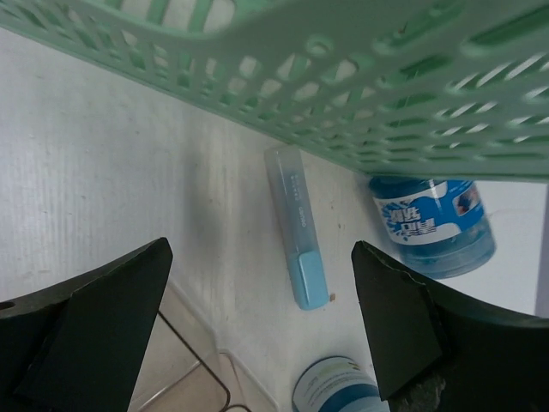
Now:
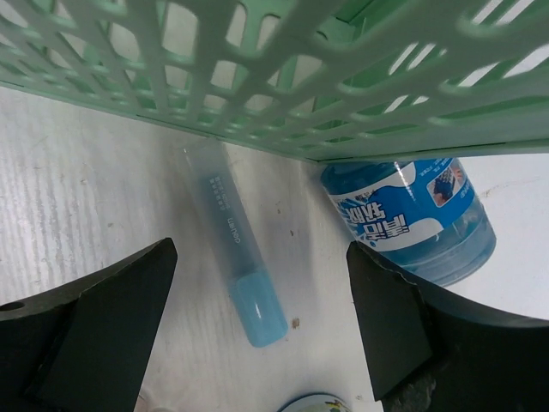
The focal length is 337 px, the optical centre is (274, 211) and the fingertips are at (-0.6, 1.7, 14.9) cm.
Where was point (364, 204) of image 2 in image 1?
[406, 208]
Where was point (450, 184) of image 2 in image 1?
[468, 201]
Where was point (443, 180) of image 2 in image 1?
[464, 197]
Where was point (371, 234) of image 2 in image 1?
[406, 231]
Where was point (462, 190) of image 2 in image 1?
[477, 206]
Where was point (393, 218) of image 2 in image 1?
[425, 220]
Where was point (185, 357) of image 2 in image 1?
[248, 311]
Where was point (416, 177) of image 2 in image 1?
[446, 192]
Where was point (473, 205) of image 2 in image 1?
[482, 220]
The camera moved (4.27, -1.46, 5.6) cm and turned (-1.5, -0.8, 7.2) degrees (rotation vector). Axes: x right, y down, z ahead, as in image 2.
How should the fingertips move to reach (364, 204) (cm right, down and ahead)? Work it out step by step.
Same point in image 1: (406, 208)
Lens distortion: small
Corrected for the turn = (406, 208) rotated by (1.5, 0.8, -7.2) degrees = (410, 182)
Parallax in x = 410 - 364 = 46 px
Pixels from centre = 410 - 274 = 136 px
Depth = (focal length * move right - pixels from centre * move ahead) / parallax = (337 * 4.27 - 136 * 5.6) / 46 = (1438.99 - 761.6) / 46 = 677.39 / 46 = 14.7 cm
Right of the camera = (x - centre x) * depth / focal length = (364 - 274) * 14.7 / 337 = 3.9 cm
Down from the camera = (y - centre y) * depth / focal length = (204 - 211) * 14.7 / 337 = -0.3 cm
Offset = (right, down, depth) - fingertips = (3.9, -0.3, 14.7) - (-0.6, 1.7, 14.9) = (4.5, -2.0, -0.2) cm
Between the fingers? maybe
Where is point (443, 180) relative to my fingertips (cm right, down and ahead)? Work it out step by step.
Same point in image 1: (464, 197)
Lens distortion: small
Corrected for the turn = (464, 197) rotated by (1.5, 0.8, -7.2) degrees = (467, 164)
Parallax in x = 467 - 443 = 24 px
Pixels from centre = 467 - 274 = 193 px
Depth = (focal length * move right - pixels from centre * move ahead) / parallax = (337 * 4.27 - 193 * 5.6) / 24 = (1438.99 - 1080.8) / 24 = 358.19 / 24 = 14.9 cm
Right of the camera = (x - centre x) * depth / focal length = (443 - 274) * 14.9 / 337 = 7.5 cm
Down from the camera = (y - centre y) * depth / focal length = (180 - 211) * 14.9 / 337 = -1.4 cm
Offset = (right, down, depth) - fingertips = (7.5, -1.4, 14.9) - (-0.6, 1.7, 14.9) = (8.1, -3.1, 0.0) cm
Between the fingers? no
